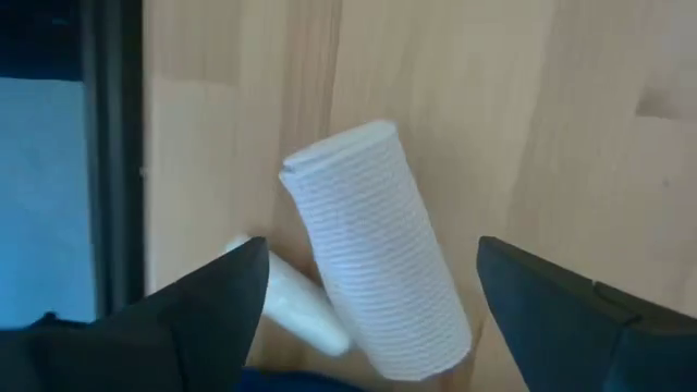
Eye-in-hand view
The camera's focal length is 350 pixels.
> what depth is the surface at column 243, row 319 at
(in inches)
Approx. 3 in
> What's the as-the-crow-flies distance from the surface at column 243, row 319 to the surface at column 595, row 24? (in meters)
Approx. 0.18 m
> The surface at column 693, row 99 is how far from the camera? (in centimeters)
Approx. 15 cm
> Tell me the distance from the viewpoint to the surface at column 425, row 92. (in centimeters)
Approx. 16 cm
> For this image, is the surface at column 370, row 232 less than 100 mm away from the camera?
No
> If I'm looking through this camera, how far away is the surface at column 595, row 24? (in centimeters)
Approx. 15 cm
